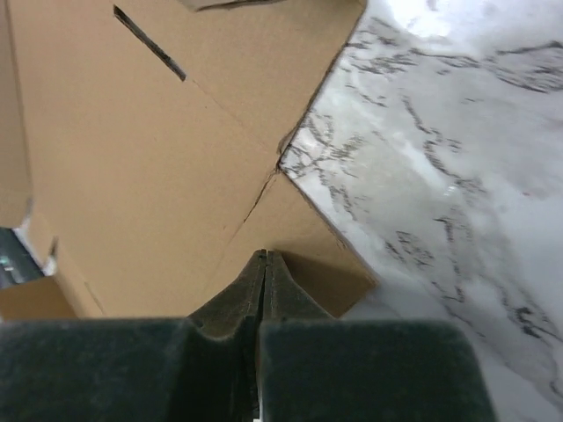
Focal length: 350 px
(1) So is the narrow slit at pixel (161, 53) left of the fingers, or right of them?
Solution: left
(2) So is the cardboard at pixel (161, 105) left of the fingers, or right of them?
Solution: left
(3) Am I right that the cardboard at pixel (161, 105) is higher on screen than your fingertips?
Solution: yes
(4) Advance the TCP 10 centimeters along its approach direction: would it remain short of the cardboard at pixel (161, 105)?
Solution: no
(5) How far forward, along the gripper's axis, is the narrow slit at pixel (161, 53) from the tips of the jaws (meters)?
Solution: 0.084 meters
